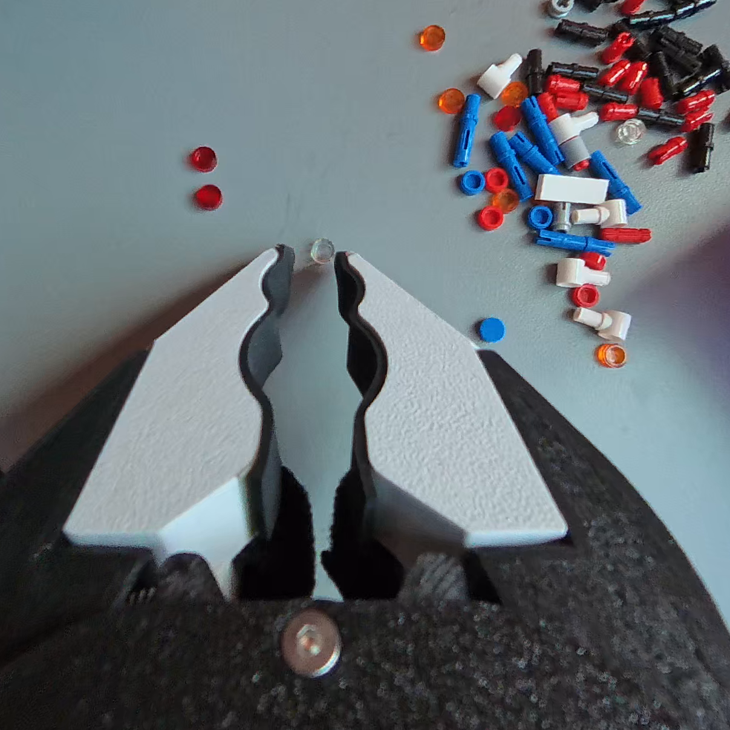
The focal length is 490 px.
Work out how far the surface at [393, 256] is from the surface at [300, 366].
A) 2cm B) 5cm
B) 5cm
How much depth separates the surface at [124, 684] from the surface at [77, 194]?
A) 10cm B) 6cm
A) 10cm
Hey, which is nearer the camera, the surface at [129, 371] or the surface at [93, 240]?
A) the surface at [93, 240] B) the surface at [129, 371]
B) the surface at [129, 371]
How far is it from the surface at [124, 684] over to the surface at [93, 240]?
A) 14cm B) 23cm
A) 14cm
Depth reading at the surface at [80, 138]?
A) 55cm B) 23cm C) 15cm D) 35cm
C) 15cm
